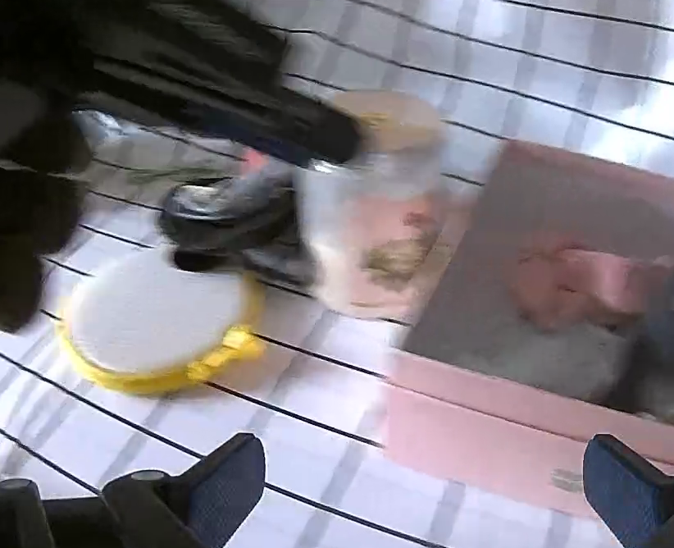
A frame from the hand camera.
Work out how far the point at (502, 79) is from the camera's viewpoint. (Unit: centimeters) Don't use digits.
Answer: Forty-one centimetres.
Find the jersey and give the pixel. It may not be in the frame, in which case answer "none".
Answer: none
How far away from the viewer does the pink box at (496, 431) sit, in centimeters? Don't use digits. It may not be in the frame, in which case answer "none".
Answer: Twenty-one centimetres.
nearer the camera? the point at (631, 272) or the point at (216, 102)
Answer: The point at (216, 102).
